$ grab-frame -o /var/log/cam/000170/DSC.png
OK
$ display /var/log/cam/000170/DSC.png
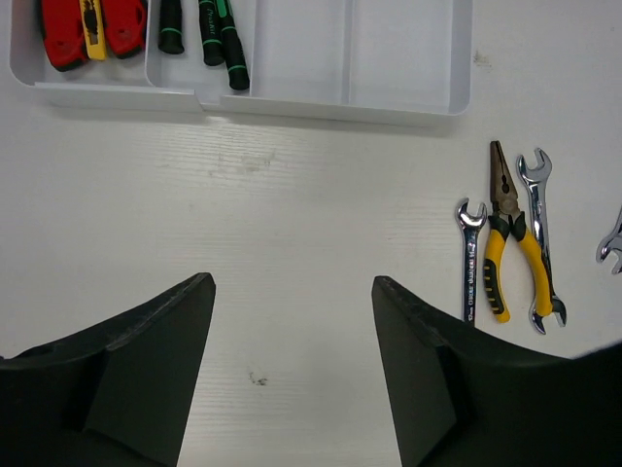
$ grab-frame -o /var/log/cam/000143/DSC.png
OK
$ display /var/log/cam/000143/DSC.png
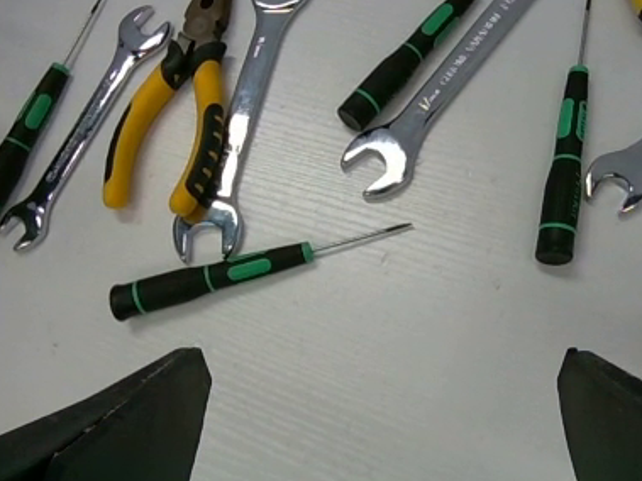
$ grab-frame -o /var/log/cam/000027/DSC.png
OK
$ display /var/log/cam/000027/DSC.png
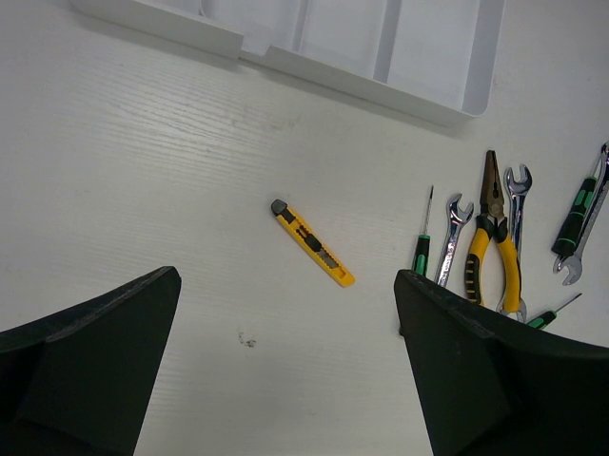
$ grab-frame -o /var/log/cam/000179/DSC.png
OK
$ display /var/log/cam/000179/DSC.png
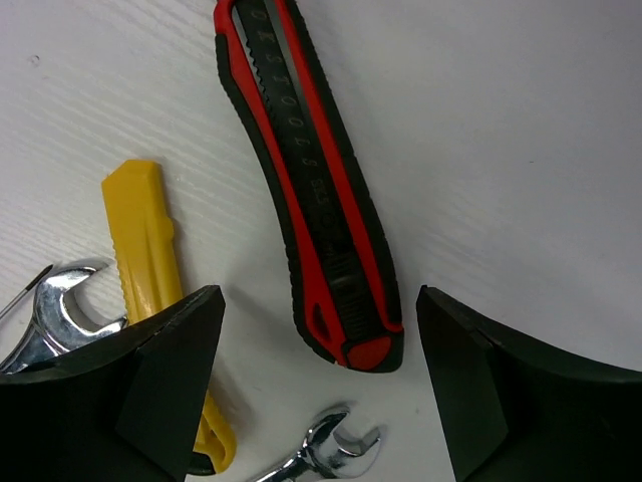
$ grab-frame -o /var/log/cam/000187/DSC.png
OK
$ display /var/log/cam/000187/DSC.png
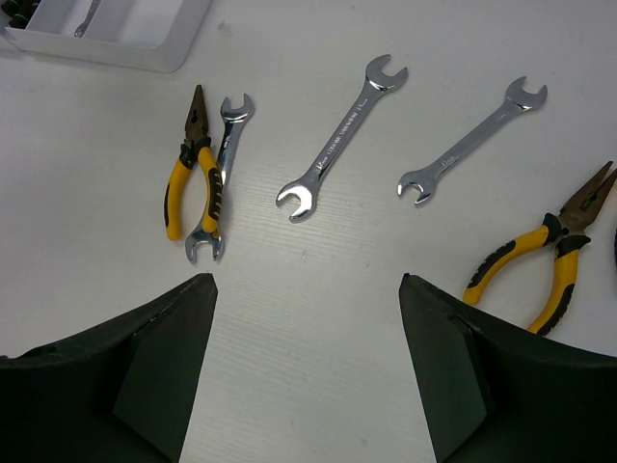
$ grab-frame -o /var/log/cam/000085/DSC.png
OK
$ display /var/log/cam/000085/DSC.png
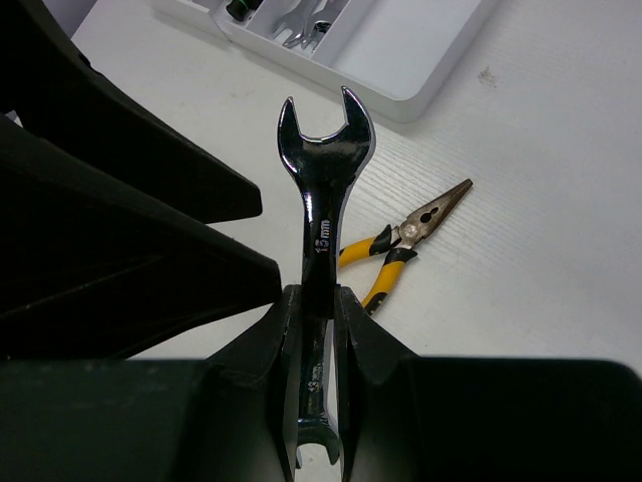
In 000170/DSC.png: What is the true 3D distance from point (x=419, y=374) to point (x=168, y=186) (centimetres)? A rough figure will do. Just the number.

28

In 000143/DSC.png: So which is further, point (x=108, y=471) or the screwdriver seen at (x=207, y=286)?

screwdriver seen at (x=207, y=286)

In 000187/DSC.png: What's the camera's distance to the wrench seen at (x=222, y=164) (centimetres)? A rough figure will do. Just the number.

35

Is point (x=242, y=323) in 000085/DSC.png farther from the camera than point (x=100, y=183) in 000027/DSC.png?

yes

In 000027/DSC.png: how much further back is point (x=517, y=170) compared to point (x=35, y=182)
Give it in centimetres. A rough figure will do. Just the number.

12

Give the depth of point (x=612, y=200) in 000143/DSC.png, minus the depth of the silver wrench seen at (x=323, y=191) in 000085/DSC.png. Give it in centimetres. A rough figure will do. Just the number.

16

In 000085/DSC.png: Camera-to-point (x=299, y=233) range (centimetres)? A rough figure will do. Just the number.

34

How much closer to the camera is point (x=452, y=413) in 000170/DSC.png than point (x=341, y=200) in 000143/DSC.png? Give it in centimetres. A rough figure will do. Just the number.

25

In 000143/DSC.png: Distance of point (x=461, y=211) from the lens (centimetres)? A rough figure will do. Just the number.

31

